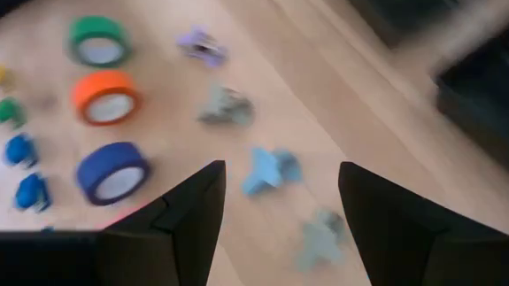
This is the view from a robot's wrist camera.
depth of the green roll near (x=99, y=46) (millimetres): 336
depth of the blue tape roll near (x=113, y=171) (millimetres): 244
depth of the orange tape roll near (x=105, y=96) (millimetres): 281
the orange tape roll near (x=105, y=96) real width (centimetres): 5.7
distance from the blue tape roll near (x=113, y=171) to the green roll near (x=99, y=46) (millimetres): 173
